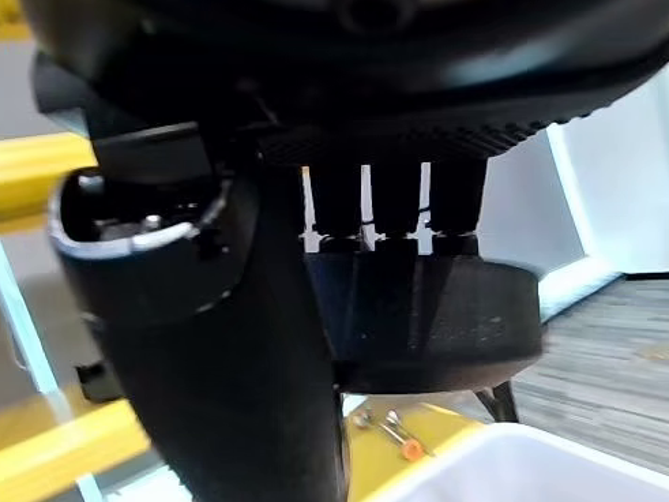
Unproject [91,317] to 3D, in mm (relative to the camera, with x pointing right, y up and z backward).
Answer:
(-39, -11, -67)

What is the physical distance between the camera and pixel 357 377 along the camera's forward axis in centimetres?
8.8

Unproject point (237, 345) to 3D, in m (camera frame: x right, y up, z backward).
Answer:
(-0.016, -0.016, -0.069)

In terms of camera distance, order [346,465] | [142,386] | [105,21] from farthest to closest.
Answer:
[346,465] > [142,386] > [105,21]

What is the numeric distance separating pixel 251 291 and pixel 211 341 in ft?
0.03

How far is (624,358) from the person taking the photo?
144.8cm

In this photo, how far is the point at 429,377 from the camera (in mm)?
88

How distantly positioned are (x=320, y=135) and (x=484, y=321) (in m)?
0.06

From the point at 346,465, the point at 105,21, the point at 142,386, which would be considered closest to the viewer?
the point at 105,21

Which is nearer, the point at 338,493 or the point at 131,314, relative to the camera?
the point at 131,314

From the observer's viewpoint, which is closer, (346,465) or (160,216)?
(160,216)

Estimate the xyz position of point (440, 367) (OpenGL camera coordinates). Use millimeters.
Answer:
(23, -25, -88)

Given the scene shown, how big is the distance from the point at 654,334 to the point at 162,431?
196.6 centimetres

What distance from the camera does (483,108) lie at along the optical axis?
5.8 cm

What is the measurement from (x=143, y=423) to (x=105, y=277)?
0.03 metres

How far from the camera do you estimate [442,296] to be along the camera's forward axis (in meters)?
0.10

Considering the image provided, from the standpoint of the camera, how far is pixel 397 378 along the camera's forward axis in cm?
8.7

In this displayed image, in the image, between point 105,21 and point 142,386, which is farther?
point 142,386

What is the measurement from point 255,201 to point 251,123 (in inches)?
0.51

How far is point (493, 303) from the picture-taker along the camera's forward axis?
9.8 centimetres

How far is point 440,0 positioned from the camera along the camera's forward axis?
4.8 centimetres

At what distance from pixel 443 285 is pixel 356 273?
21mm

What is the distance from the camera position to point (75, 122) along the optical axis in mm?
65
